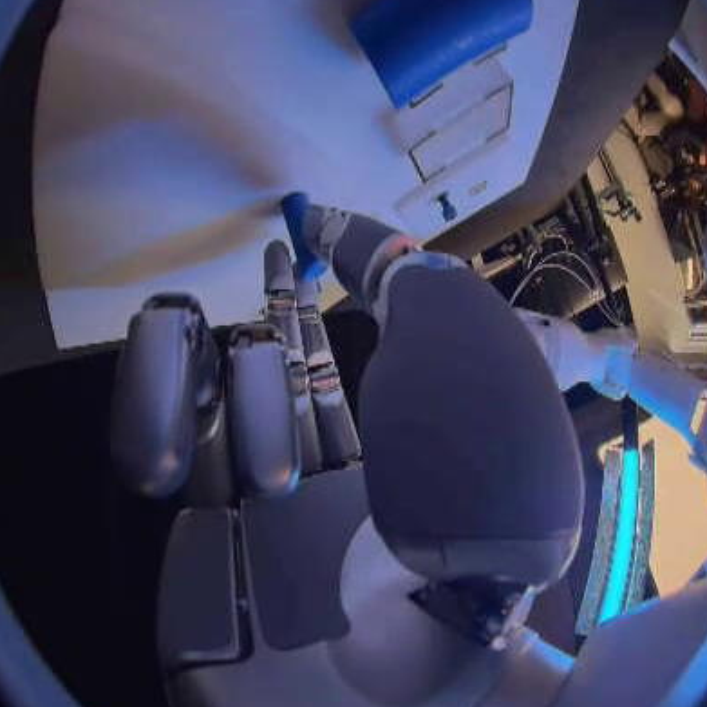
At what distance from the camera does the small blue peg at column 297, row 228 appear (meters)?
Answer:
0.120 m.
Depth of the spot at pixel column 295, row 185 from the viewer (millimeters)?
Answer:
128 mm.
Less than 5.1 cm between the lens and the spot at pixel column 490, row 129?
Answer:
No.
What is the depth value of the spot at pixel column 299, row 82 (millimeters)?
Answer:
72 mm.
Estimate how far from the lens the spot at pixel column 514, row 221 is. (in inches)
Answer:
17.5 in.
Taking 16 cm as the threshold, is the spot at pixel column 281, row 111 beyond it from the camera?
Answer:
No.
